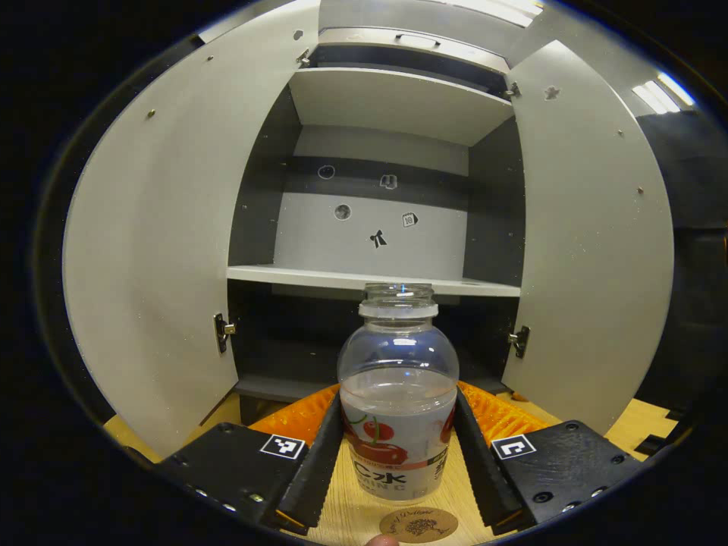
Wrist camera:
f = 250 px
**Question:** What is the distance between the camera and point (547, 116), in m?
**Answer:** Approximately 0.218 m.

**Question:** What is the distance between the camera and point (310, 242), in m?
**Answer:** Approximately 0.531 m.

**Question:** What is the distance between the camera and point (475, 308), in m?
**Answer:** Approximately 0.454 m.

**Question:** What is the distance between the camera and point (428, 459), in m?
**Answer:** Approximately 0.093 m.

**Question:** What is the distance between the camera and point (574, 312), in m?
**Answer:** Approximately 0.201 m.

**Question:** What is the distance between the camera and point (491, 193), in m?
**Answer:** Approximately 0.426 m.

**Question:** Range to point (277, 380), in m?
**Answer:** Approximately 0.327 m.

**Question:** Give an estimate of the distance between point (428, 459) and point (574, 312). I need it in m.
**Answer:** Approximately 0.247 m.

